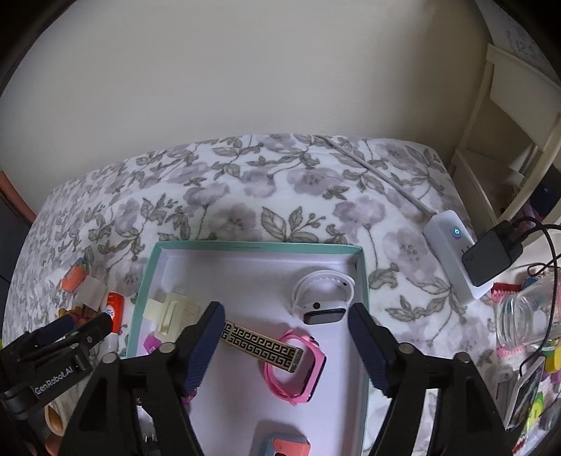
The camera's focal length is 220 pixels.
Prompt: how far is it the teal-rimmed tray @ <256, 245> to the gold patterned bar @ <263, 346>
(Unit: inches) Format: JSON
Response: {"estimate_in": 3.9}

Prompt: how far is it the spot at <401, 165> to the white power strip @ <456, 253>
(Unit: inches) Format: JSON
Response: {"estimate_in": 7.1}

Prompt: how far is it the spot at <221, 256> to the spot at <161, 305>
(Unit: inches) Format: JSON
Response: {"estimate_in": 3.4}

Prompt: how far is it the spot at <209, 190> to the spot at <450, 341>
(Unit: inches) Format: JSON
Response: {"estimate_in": 14.5}

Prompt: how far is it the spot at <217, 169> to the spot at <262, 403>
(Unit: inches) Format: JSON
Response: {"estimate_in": 12.7}

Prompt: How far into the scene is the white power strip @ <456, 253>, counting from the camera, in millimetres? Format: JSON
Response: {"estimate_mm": 187}

